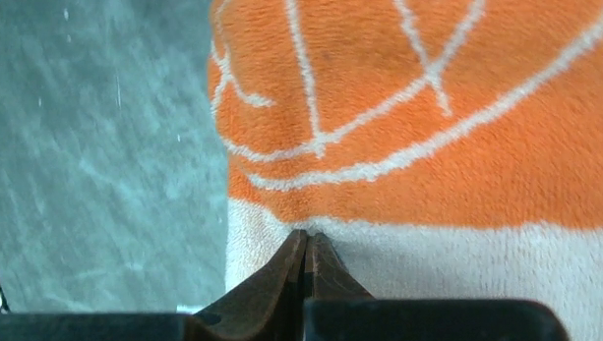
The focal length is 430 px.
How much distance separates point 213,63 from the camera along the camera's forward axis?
14.0 centimetres

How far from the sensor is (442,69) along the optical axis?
11.5cm

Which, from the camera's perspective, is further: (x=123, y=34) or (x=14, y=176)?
(x=14, y=176)

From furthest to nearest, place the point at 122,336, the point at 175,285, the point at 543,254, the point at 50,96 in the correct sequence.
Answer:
the point at 50,96
the point at 175,285
the point at 543,254
the point at 122,336

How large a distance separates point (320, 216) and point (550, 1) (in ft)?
0.283

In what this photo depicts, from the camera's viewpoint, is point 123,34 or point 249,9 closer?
point 249,9

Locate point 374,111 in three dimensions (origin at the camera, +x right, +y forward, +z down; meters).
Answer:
(0.021, 0.124, -0.017)

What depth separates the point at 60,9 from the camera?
0.203 m

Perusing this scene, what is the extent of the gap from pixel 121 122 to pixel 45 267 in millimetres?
93

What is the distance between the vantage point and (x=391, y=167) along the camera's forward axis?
0.409 feet

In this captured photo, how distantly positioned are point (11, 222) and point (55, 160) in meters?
0.050

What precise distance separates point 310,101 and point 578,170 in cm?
7.6

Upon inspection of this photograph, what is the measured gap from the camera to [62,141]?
0.689 feet

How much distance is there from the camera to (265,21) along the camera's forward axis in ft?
0.416

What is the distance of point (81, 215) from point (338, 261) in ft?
0.499

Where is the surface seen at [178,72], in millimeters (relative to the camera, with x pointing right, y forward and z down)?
(-50, 178, -40)

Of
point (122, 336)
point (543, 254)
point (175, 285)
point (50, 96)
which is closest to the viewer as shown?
point (122, 336)

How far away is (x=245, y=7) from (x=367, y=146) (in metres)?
0.055

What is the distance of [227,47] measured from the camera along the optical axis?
13.3 centimetres

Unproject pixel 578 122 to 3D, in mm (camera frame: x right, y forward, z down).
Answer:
(71, 105, -12)

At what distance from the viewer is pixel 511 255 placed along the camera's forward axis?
113 mm

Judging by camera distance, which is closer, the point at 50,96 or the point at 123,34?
the point at 123,34

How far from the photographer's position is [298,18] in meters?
0.124
